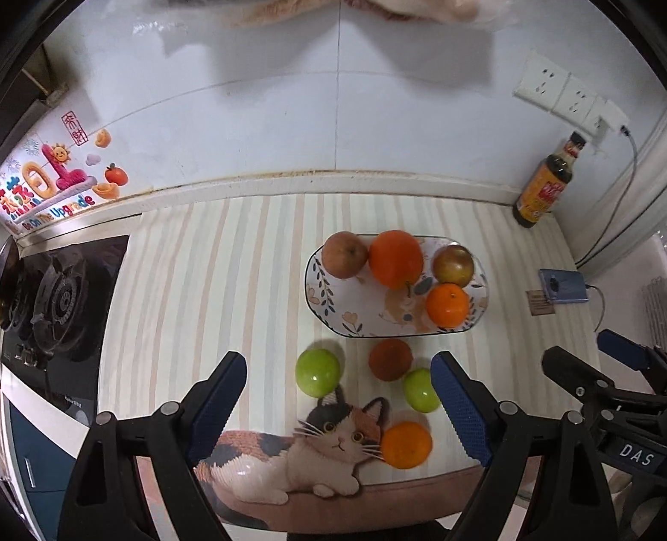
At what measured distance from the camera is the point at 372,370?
29.6 centimetres

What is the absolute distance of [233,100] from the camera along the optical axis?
0.957 feet

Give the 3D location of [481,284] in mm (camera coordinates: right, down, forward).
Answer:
(229, 19, 357)

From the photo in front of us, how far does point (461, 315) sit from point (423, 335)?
0.187 feet

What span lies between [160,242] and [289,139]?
0.993 ft

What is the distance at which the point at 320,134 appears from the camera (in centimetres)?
36.3

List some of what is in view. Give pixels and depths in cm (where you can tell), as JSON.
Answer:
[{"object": "oval patterned plate", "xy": [335, 315], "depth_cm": 34.9}, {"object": "gas stove", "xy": [57, 306]}, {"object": "small orange", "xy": [447, 305], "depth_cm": 31.0}, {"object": "dark red-brown fruit", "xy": [390, 360], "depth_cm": 28.6}]

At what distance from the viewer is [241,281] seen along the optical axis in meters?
0.383

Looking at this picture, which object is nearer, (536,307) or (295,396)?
(295,396)

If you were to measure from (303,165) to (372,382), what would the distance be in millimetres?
357

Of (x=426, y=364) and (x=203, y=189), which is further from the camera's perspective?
(x=203, y=189)

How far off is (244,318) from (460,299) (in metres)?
0.299

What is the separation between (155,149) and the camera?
13.35 inches

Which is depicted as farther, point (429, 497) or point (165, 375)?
point (165, 375)

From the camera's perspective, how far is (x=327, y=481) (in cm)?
25.4

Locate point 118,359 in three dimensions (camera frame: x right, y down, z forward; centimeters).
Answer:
(-36.8, 14.6, 31.3)

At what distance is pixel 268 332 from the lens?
1.141 feet

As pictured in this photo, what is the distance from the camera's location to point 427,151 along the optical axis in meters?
0.387
